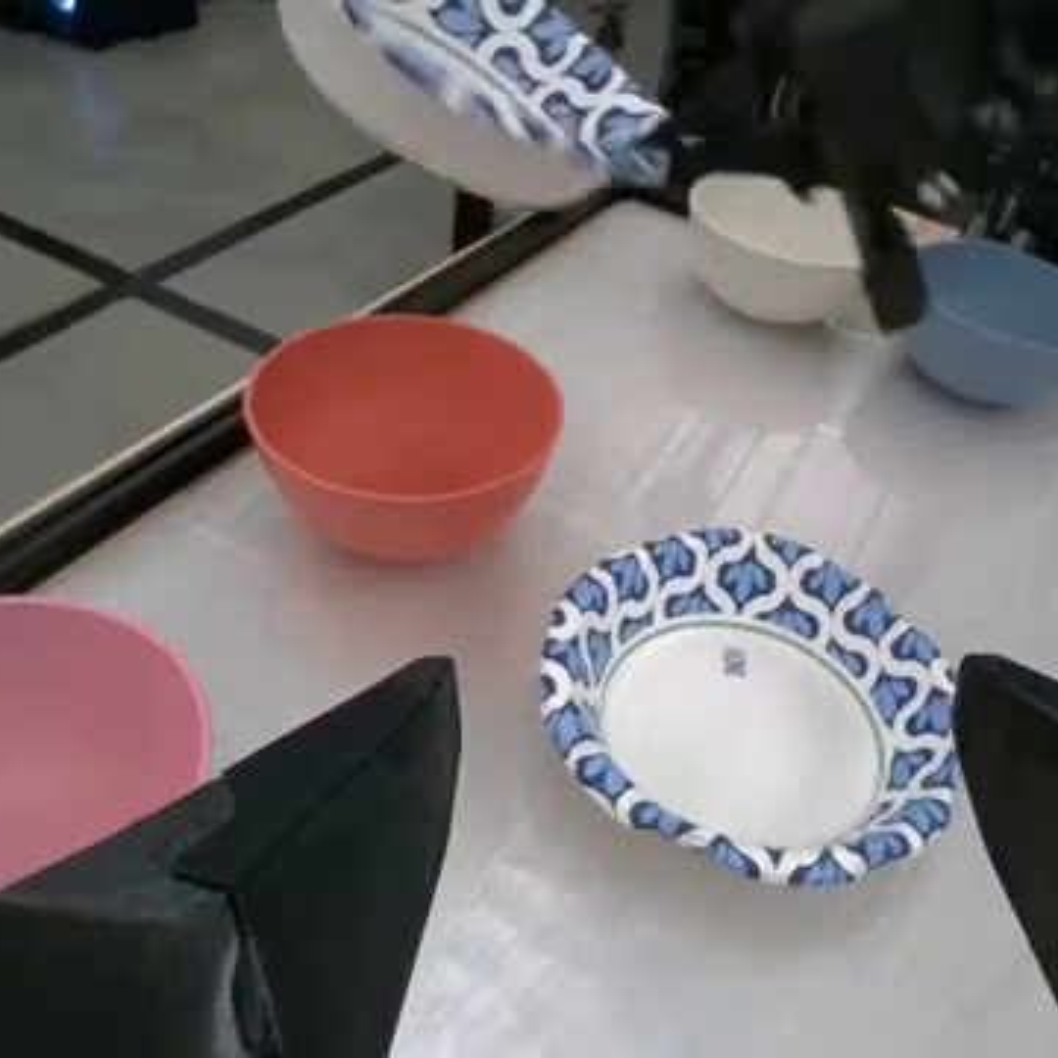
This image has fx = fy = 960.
**Question:** To keep a napkin apart from the blue bowl at column 1038, row 310, which side of the photo, left or right, should it be placed on?
**Answer:** Left

**Question:** To reach the blue bowl at column 1038, row 310 from the image centre, should the gripper move away from or towards the image's right edge?
**Answer:** Towards

